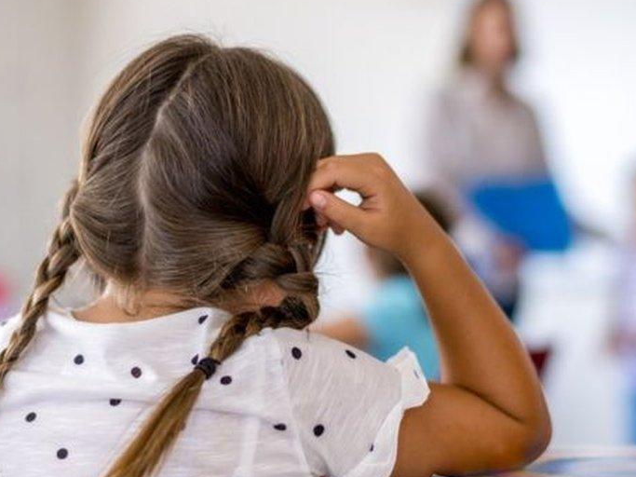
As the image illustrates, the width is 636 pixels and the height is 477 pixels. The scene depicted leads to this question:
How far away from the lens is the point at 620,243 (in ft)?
13.8

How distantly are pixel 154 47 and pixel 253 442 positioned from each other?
0.29 m

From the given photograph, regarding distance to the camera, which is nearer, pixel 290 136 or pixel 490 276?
pixel 290 136

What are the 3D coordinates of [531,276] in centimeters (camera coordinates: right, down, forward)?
(68, 12, 432)

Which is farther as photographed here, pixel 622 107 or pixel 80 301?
pixel 622 107

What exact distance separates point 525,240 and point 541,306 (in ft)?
0.70

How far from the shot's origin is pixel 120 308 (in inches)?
37.5

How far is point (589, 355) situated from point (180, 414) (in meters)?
3.55

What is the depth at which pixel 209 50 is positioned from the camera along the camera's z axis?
94 centimetres

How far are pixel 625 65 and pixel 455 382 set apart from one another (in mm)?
3334

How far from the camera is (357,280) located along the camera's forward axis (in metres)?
4.67

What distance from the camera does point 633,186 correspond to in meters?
4.17

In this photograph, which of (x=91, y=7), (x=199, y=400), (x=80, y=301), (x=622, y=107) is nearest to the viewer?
(x=199, y=400)

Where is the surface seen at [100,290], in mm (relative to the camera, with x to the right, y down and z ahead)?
(-166, 39, 1045)

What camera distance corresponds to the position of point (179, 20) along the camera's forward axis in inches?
194

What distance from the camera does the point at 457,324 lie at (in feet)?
3.20

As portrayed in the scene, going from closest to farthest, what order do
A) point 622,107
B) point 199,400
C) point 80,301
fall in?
point 199,400
point 80,301
point 622,107

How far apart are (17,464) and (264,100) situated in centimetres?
29

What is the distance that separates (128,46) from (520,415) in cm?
413

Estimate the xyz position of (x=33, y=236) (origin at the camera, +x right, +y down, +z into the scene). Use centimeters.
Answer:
(-102, -1, 492)

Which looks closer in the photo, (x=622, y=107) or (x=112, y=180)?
(x=112, y=180)

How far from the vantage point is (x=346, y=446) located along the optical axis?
0.88m

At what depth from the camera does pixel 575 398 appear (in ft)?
14.1
